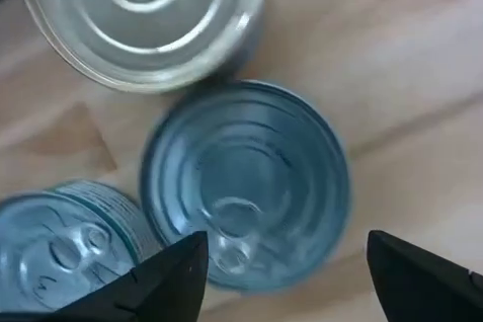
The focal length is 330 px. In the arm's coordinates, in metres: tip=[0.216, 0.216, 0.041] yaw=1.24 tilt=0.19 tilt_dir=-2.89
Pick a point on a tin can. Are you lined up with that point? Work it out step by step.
Tin can: at (150, 45)
Going straight down, the gripper lands at: (291, 220)
Error right in the picture ≈ -0.050 m
Error up in the picture ≈ 0.066 m
Picture right, in the arm's axes = (cos(yaw), sin(yaw)) = (cos(1.24), sin(1.24)) = (0.325, 0.946)
Picture up, in the arm's axes = (-sin(yaw), cos(yaw)) = (-0.946, 0.325)
Move = error right · picture right + error up · picture up = -0.050 · (0.325, 0.946) + 0.066 · (-0.946, 0.325) = (-0.079, -0.026) m
Target = tip + move = (0.216, 0.216) + (-0.079, -0.026) = (0.137, 0.190) m
Distance to move = √((-0.079)² + (-0.026)²) = 0.083 m
Lined up (within 0.02 m)? 0.083 ≥ 0.02, so no
